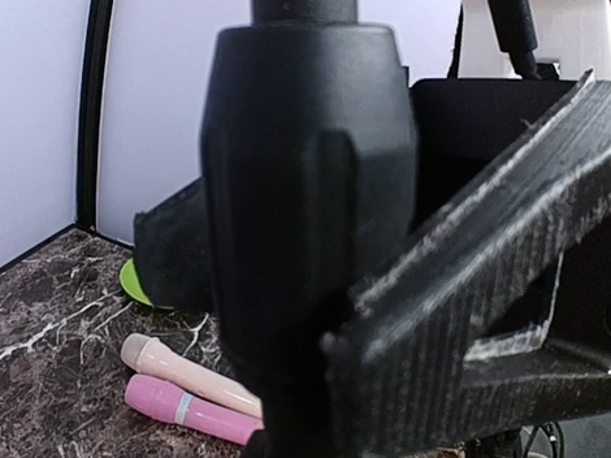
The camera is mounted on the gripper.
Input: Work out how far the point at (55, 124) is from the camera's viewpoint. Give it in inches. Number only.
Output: 26.0
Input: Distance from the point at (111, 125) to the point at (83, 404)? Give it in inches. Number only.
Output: 19.8
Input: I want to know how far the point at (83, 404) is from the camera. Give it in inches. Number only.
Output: 17.1
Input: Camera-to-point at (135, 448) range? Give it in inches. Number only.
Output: 15.9
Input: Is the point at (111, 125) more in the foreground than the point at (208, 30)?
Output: no
